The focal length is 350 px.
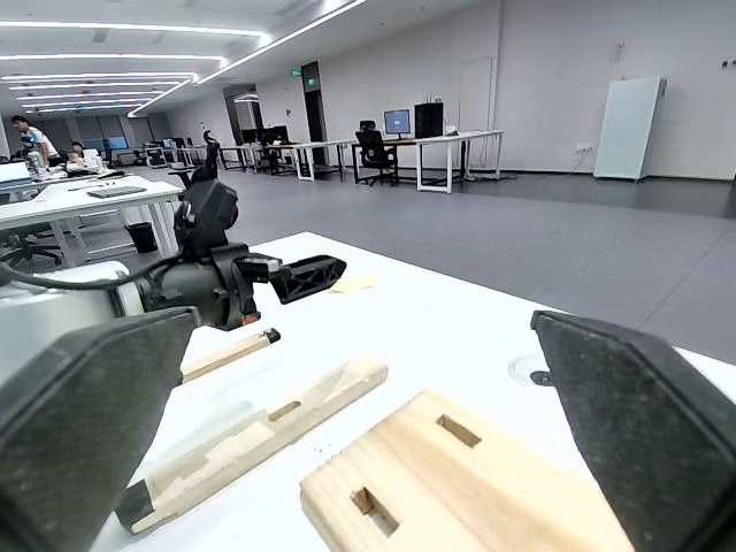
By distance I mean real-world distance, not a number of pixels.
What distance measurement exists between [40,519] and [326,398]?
10.85 inches

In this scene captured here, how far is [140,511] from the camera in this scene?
231mm

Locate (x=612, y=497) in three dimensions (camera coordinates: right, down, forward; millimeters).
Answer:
(48, 39, 67)

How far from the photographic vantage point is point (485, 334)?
0.43 meters

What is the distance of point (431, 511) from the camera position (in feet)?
0.70

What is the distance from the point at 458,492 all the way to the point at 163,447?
24.7 cm

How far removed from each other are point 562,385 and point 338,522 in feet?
0.60

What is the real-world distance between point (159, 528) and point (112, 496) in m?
0.23

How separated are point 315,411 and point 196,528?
0.11m

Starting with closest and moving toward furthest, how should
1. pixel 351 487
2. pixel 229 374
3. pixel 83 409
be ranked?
pixel 83 409
pixel 351 487
pixel 229 374

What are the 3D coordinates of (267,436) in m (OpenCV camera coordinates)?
(-0.079, 0.113, 0.280)

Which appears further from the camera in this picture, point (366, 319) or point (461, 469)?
point (366, 319)

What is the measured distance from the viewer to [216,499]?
0.25m

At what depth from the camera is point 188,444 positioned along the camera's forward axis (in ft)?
0.99

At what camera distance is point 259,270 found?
25.5cm

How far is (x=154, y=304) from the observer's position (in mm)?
229

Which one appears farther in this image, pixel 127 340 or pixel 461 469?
pixel 461 469

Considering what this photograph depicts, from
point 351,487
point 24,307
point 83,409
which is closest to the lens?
point 83,409

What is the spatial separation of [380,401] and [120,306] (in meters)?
0.22

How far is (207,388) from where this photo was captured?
0.37 meters

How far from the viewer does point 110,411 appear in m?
0.06

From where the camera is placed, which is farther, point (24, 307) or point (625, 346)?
point (24, 307)

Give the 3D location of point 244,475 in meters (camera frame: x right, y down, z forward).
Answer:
(-0.094, 0.139, 0.271)
